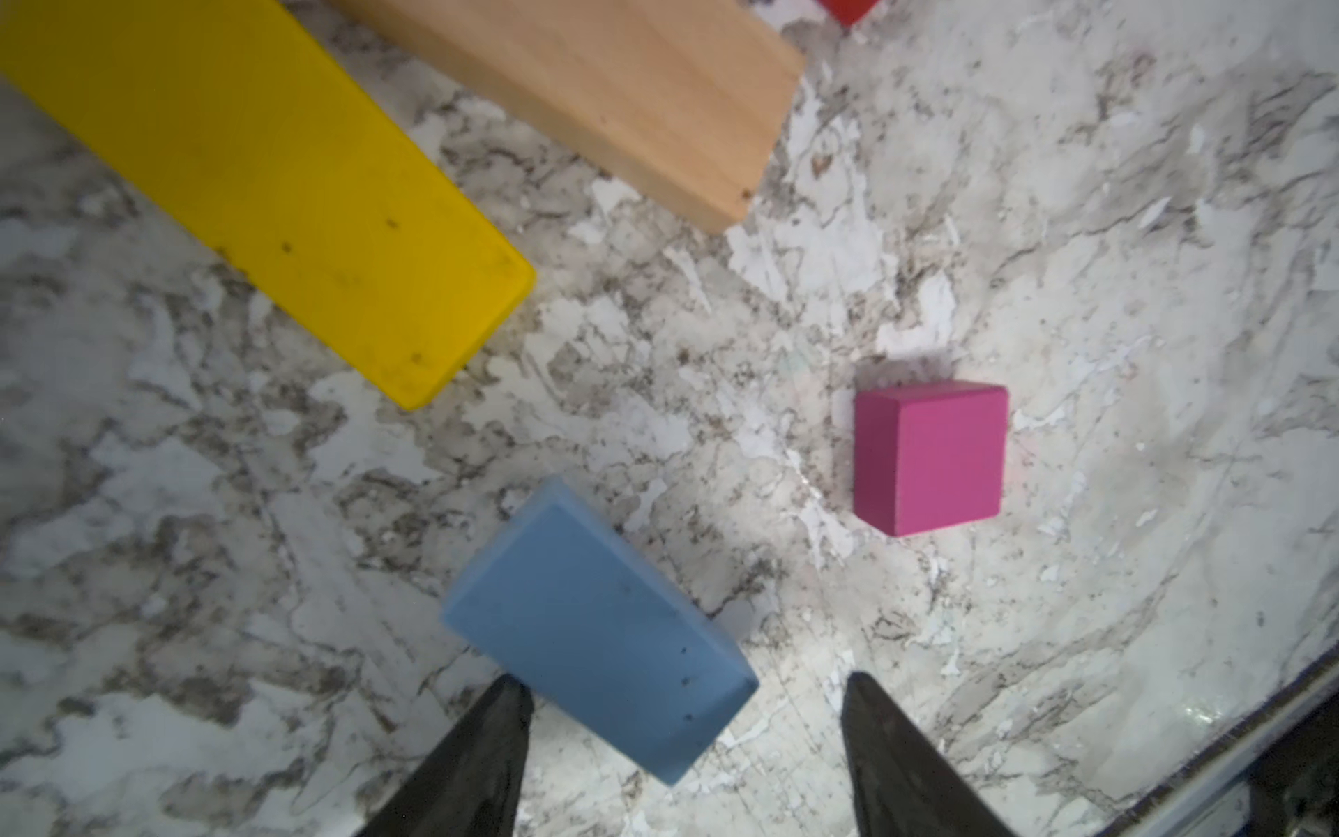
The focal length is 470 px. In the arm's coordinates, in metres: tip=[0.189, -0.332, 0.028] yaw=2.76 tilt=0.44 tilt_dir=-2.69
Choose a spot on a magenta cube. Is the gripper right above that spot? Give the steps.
Magenta cube: at (932, 457)
Going straight down, the gripper lands at: (676, 692)
Gap right in the picture ≈ 0.059 m
Gap up in the picture ≈ 0.042 m
Picture right, in the arm's axes = (cos(yaw), sin(yaw)) = (cos(2.76), sin(2.76)) = (-0.928, 0.372)
Picture up, in the arm's axes = (-sin(yaw), cos(yaw)) = (-0.372, -0.928)
Move = gap right × picture right + gap up × picture up = 0.059 × (-0.928, 0.372) + 0.042 × (-0.372, -0.928) = (-0.070, -0.017) m
New position = tip + move = (0.189, -0.332) + (-0.070, -0.017) = (0.119, -0.349) m
Distance to move = √((-0.070)² + (-0.017)²) = 0.072 m
Lined up (within 0.02 m)? 0.072 ≥ 0.02, so no
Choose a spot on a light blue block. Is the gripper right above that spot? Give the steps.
Light blue block: at (593, 623)
Going straight down, the gripper lands at: (676, 692)
Gap right in the picture ≈ -0.016 m
Gap up in the picture ≈ 0.017 m
Picture right, in the arm's axes = (cos(yaw), sin(yaw)) = (cos(2.76), sin(2.76)) = (-0.928, 0.372)
Picture up, in the arm's axes = (-sin(yaw), cos(yaw)) = (-0.372, -0.928)
Move = gap right × picture right + gap up × picture up = -0.016 × (-0.928, 0.372) + 0.017 × (-0.372, -0.928) = (0.009, -0.022) m
New position = tip + move = (0.189, -0.332) + (0.009, -0.022) = (0.198, -0.354) m
Distance to move = √(0.009² + (-0.022)²) = 0.024 m
Lined up (within 0.02 m)? 0.024 ≥ 0.02, so no
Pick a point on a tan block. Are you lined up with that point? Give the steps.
Tan block: at (602, 95)
Going straight down, the gripper lands at: (676, 692)
Gap right in the picture ≈ -0.012 m
Gap up in the picture ≈ 0.102 m
Picture right, in the arm's axes = (cos(yaw), sin(yaw)) = (cos(2.76), sin(2.76)) = (-0.928, 0.372)
Picture up, in the arm's axes = (-sin(yaw), cos(yaw)) = (-0.372, -0.928)
Move = gap right × picture right + gap up × picture up = -0.012 × (-0.928, 0.372) + 0.102 × (-0.372, -0.928) = (-0.027, -0.099) m
New position = tip + move = (0.189, -0.332) + (-0.027, -0.099) = (0.162, -0.431) m
Distance to move = √((-0.027)² + (-0.099)²) = 0.103 m
Lined up (within 0.02 m)? 0.103 ≥ 0.02, so no
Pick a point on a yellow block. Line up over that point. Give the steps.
Yellow block: at (276, 182)
Going straight down, the gripper lands at: (676, 692)
Gap right in the picture ≈ -0.058 m
Gap up in the picture ≈ 0.086 m
Picture right, in the arm's axes = (cos(yaw), sin(yaw)) = (cos(2.76), sin(2.76)) = (-0.928, 0.372)
Picture up, in the arm's axes = (-sin(yaw), cos(yaw)) = (-0.372, -0.928)
Move = gap right × picture right + gap up × picture up = -0.058 × (-0.928, 0.372) + 0.086 × (-0.372, -0.928) = (0.022, -0.101) m
New position = tip + move = (0.189, -0.332) + (0.022, -0.101) = (0.211, -0.433) m
Distance to move = √(0.022² + (-0.101)²) = 0.103 m
Already lined up (within 0.02 m)? 0.103 ≥ 0.02, so no
